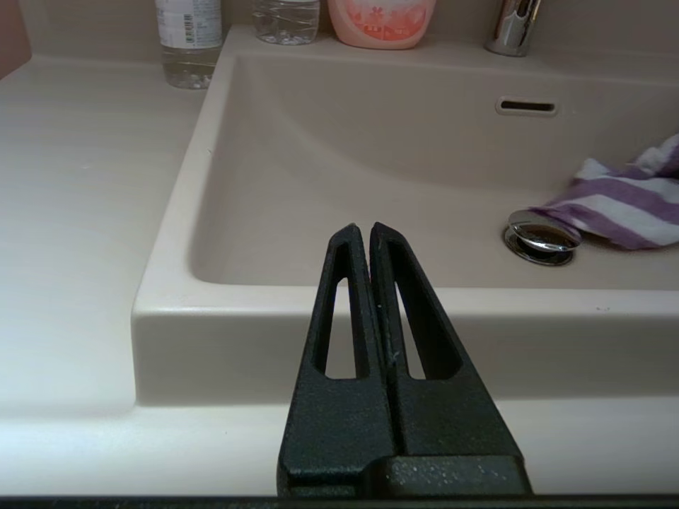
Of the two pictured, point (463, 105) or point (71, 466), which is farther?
point (463, 105)

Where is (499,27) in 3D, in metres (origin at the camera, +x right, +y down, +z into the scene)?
(0.165, -0.236, 0.490)

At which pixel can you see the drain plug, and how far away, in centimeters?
(542, 237), 42.1 centimeters

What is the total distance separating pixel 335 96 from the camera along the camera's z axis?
43.9cm

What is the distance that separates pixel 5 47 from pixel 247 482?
1.833 ft

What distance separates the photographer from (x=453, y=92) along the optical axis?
0.455 meters

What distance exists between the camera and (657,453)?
0.660ft

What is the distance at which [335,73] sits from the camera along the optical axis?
0.432 m

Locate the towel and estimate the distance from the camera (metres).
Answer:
[642,208], 0.416 metres

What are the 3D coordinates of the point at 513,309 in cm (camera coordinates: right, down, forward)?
(6.6, 2.1, 17.9)

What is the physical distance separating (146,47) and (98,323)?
15.16 inches

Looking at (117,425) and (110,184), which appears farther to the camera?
(110,184)

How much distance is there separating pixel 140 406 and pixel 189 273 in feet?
0.203

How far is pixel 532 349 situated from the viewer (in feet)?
0.627

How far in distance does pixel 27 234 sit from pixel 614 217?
17.93 inches

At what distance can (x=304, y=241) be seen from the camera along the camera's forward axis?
337 mm

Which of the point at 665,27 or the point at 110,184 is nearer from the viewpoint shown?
the point at 110,184

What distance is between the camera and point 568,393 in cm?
21.2

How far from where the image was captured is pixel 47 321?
0.225 m
